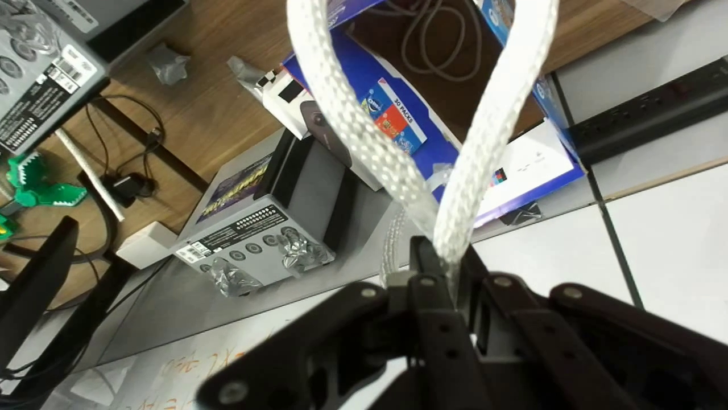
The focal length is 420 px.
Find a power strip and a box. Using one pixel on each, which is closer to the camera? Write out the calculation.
Power strip: pixel (689, 100), depth: about 39.6 cm
Box: pixel (276, 201), depth: about 52.9 cm
Depths: 39.6 < 52.9
Closer to the camera: power strip
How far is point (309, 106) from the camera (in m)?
0.590
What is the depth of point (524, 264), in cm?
43.8
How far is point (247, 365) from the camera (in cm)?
9.1
